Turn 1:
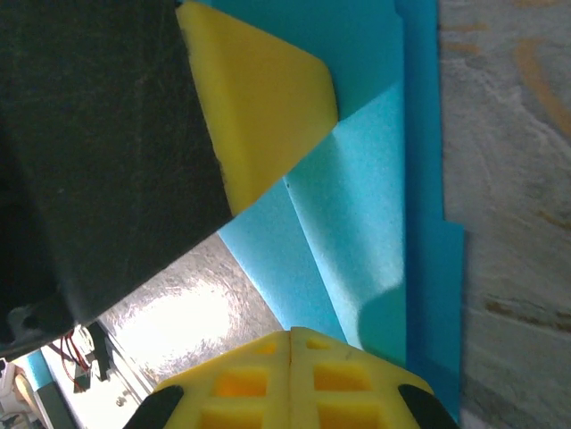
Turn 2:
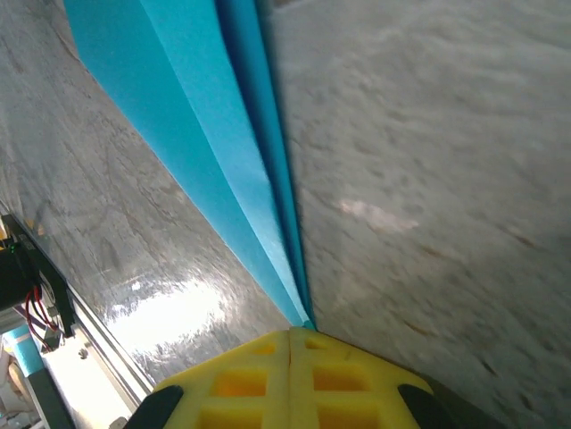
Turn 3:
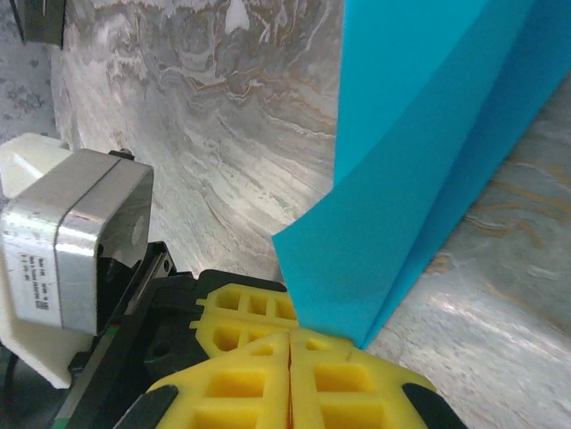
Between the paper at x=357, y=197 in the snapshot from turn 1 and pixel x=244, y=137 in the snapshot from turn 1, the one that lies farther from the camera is the paper at x=357, y=197 in the snapshot from turn 1.
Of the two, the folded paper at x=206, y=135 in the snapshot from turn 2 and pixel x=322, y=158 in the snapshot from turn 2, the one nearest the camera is pixel x=322, y=158 in the snapshot from turn 2.
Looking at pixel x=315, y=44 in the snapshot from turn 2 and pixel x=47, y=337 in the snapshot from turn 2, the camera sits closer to pixel x=315, y=44 in the snapshot from turn 2.
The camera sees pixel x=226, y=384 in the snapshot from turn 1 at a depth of 7.2 centimeters.
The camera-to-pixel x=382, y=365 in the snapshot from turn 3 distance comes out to 7.1 centimeters.
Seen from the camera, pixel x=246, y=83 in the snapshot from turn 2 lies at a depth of 7.6 centimeters.
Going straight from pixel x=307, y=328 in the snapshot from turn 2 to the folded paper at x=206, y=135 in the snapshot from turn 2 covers 5.6 centimeters.
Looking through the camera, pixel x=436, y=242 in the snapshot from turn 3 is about 11.3 centimeters away.
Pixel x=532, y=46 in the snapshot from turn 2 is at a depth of 4.3 centimeters.
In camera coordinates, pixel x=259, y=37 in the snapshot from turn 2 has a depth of 7.1 centimeters.
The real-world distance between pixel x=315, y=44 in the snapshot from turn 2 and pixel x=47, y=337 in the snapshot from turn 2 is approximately 43.7 centimeters.
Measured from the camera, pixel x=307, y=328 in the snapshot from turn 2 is 8.8 centimeters away.
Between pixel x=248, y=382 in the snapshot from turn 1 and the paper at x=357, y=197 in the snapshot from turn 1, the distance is 4.9 centimeters.
